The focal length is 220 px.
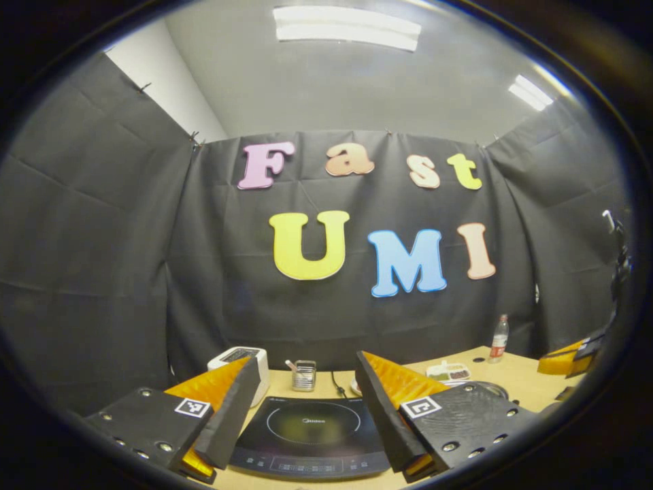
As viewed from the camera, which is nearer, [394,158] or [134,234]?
[134,234]

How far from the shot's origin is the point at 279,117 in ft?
6.96

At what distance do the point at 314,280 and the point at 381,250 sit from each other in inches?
13.12

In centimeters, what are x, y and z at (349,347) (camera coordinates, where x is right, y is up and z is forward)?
(11.0, -49.8, 83.8)

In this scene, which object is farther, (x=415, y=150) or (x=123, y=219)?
(x=415, y=150)

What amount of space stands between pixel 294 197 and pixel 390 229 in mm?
486

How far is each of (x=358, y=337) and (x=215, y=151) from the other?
1.40m

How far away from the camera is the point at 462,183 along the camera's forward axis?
108.4cm

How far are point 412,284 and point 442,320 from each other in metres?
0.26

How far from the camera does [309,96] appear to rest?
185.9cm

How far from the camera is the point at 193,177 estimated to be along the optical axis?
1.01 meters

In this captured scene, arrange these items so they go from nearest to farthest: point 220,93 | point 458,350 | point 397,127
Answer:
point 458,350 < point 220,93 < point 397,127

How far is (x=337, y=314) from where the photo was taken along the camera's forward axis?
0.88 metres

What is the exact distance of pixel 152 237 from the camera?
74.6 cm

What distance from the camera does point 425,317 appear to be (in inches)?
34.34

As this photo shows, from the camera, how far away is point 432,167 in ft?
3.61

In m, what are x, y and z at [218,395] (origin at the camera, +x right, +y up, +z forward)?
(-0.057, -0.093, 0.080)

